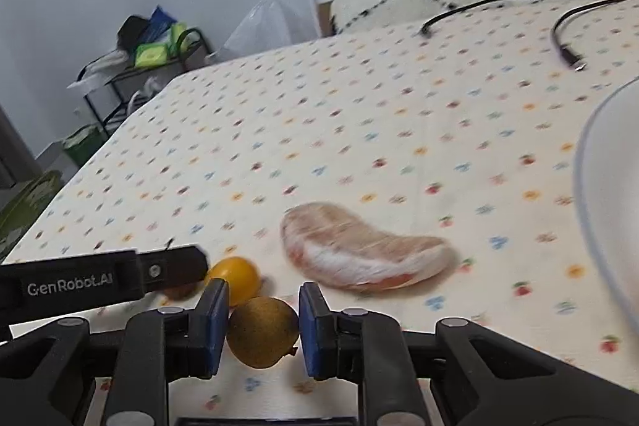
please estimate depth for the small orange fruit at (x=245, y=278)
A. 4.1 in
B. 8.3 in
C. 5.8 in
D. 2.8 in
B
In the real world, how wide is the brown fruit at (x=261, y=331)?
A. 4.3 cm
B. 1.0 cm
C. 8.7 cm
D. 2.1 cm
D
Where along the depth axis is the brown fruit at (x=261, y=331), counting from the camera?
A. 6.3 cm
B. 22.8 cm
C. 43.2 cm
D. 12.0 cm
D
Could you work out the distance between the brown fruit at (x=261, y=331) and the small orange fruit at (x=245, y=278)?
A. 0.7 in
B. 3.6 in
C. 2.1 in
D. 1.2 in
B
